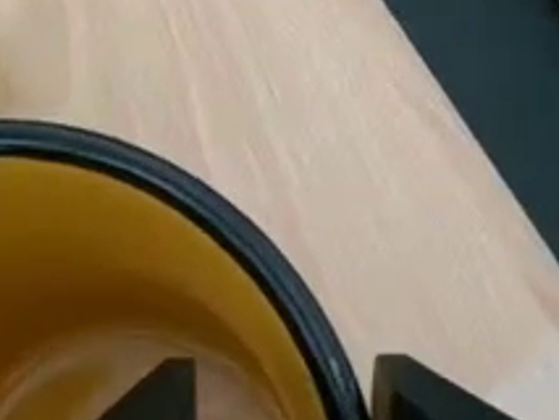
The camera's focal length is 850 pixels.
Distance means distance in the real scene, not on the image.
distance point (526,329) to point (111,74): 13.1 centimetres
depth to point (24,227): 13.1 centimetres
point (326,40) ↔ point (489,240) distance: 7.1 centimetres
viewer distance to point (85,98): 24.0 centimetres
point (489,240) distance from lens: 22.1 centimetres
